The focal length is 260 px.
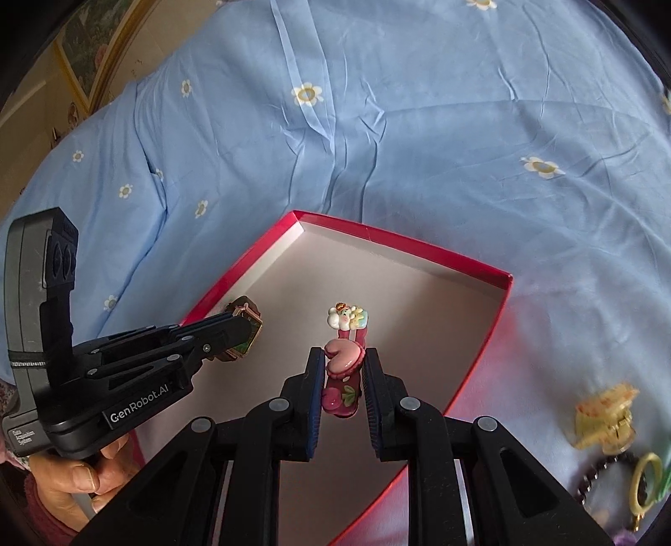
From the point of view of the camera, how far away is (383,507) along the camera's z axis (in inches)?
3.80

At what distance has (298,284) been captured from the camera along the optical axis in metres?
0.222

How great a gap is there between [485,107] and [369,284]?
10.76 inches

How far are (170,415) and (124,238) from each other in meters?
0.584

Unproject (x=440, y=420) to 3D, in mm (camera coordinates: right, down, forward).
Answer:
(29, 39, 65)

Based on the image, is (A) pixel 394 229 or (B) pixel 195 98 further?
(B) pixel 195 98

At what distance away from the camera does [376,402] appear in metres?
0.078

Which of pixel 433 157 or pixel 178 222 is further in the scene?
pixel 178 222

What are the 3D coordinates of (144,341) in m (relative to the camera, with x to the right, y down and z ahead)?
(-0.132, 0.036, 0.134)

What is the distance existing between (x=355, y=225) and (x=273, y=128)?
0.285 meters

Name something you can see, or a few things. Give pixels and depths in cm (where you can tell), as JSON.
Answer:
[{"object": "small cartoon charm", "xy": [347, 317], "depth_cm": 12.5}, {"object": "flowered sheet", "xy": [420, 126], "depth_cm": 27.1}, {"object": "dark beaded bracelet", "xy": [600, 475]}, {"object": "pink hair clip", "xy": [342, 361], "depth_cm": 10.6}, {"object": "red box", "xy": [435, 251], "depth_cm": 16.0}, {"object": "watch", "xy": [254, 327]}]

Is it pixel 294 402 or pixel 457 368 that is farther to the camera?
pixel 457 368

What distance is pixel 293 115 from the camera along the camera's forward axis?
32.3cm

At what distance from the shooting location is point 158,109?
16.31 inches

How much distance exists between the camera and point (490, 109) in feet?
0.726

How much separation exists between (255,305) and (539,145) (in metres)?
0.339

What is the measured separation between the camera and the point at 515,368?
0.115m

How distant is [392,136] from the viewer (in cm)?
29.1
